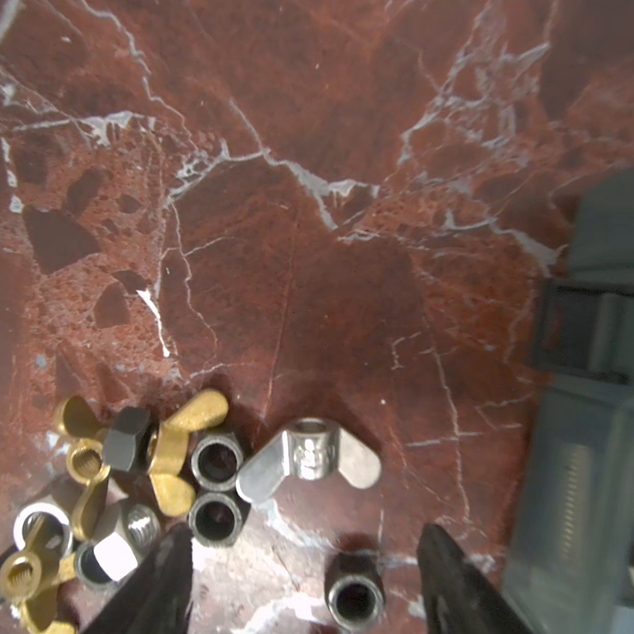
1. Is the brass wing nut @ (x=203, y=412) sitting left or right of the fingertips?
left
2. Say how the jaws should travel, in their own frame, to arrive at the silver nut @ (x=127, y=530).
left by 2.5 inches; down by 1.2 inches; forward by 1.0 inches
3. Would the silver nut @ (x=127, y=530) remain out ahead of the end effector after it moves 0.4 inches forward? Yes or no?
yes
